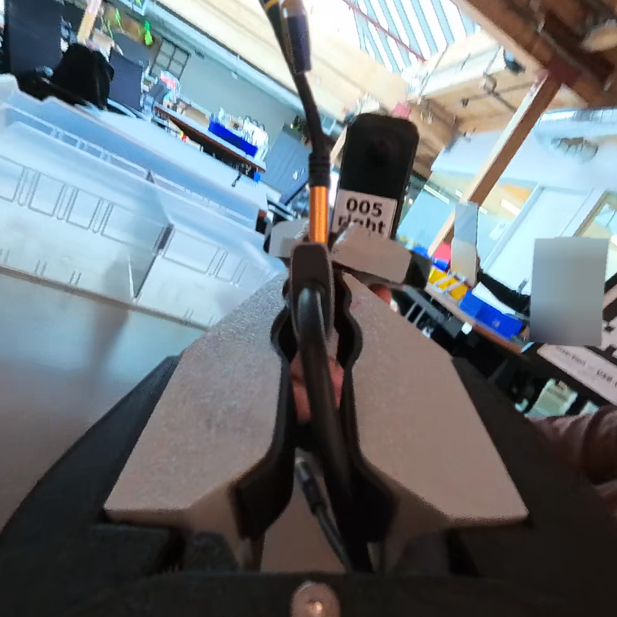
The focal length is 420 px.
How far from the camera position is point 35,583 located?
5.6cm

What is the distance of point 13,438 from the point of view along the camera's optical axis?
0.634 ft

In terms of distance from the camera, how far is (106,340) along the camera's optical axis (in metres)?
0.298

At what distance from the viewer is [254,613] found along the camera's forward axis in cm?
4.9

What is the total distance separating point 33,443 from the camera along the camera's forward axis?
0.196 m

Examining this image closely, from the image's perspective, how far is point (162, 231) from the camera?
13.09 inches

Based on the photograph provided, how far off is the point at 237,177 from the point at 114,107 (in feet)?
2.221

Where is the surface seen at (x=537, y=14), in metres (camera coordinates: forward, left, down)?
(3.724, -2.029, -2.593)

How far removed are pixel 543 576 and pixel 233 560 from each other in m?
0.042

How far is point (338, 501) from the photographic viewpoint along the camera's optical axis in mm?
79

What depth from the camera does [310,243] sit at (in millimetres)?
105

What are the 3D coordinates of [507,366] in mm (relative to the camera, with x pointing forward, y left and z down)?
(2096, -1003, 298)

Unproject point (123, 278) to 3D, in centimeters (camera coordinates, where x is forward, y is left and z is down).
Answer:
(34.4, 14.8, -2.4)

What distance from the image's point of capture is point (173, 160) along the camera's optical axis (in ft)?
1.655
